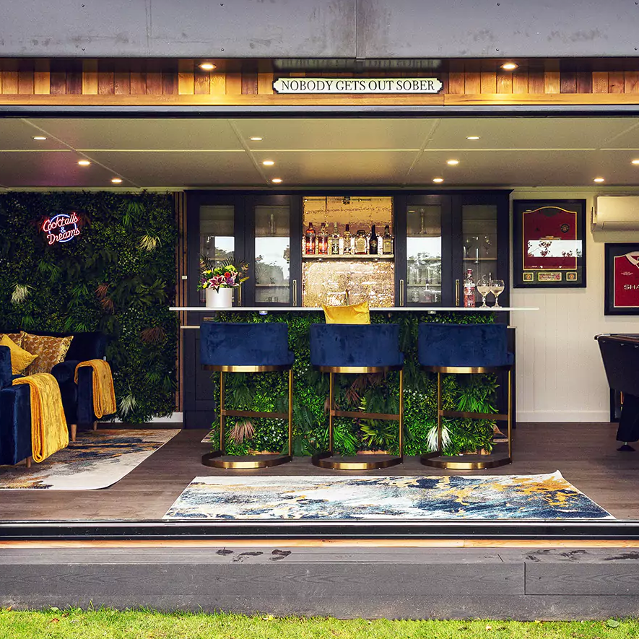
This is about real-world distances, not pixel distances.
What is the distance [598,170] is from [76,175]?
4.69m

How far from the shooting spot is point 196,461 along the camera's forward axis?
19.2ft

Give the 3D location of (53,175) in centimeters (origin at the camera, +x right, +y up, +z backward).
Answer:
(-242, 132, -688)

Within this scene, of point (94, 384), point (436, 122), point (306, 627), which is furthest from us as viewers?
point (94, 384)

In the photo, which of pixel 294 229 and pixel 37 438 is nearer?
pixel 37 438

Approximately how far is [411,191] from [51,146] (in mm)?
3525

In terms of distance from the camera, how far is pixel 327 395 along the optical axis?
567cm

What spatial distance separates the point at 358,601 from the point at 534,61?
8.60ft

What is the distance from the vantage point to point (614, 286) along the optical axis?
781 cm

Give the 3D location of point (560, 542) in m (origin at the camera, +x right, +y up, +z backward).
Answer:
(1.15, -1.06, -3.61)

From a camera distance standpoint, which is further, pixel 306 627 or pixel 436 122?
pixel 436 122

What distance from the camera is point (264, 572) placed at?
3453mm

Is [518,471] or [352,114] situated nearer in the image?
[352,114]

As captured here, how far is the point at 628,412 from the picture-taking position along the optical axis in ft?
20.0

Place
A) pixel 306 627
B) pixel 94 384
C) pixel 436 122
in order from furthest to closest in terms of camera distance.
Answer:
pixel 94 384 → pixel 436 122 → pixel 306 627

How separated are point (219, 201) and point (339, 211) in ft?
4.02

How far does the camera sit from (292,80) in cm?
369

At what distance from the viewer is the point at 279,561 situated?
11.4ft

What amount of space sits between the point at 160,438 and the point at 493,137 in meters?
3.99

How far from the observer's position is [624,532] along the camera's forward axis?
11.9 ft

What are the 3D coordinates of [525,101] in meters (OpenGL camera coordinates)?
(1.01, 1.07, -3.64)

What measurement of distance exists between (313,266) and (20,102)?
4.35m

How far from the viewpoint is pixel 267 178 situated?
7.10 metres
